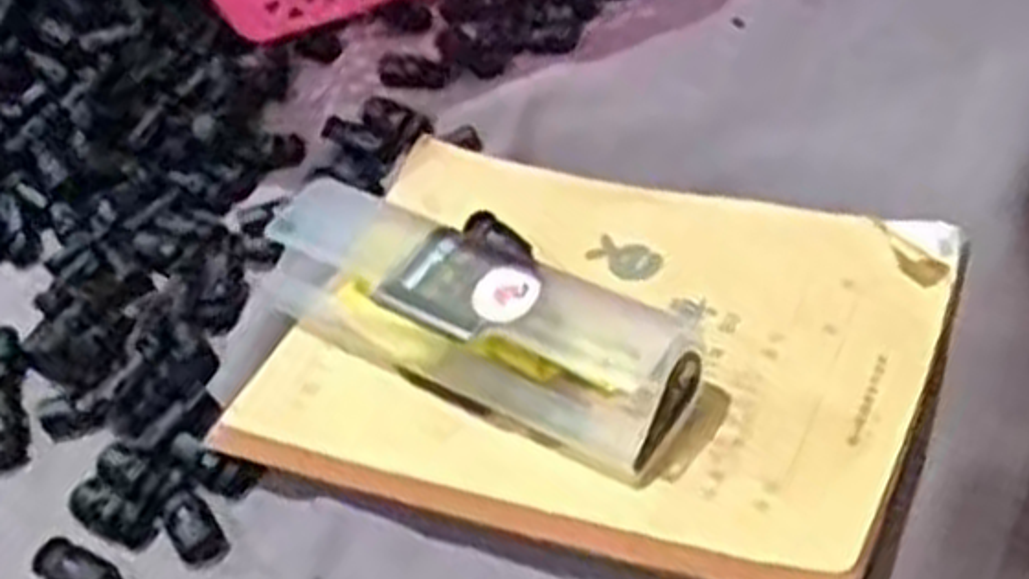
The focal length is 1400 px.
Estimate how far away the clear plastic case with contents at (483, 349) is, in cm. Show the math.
Edge pixels: (274, 219), (685, 415)
Real span ≈ 14.5 cm
Apparent span = √((685 − 274)² + (415 − 219)²) = 455 px
Distance from the camera = focal length × real span ÷ apparent span = 1400 × 14.5 ÷ 455 = 44.6 cm
